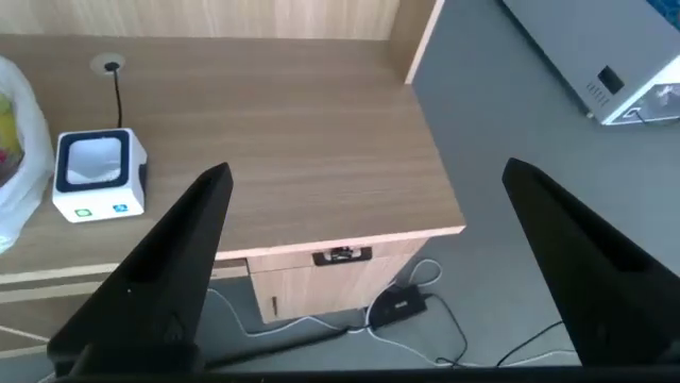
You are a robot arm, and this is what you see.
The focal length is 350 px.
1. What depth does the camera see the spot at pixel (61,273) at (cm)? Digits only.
43.0
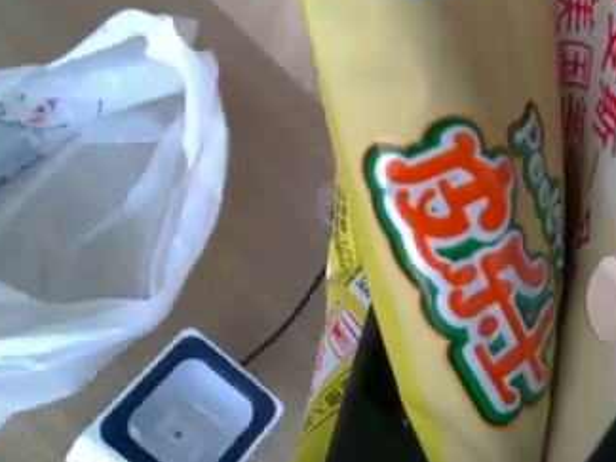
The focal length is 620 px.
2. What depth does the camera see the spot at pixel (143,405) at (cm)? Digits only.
47.1
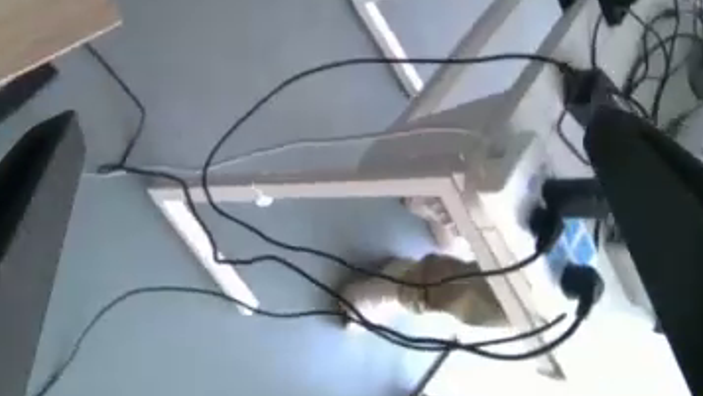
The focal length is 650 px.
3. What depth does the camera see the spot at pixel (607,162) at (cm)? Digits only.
12.4
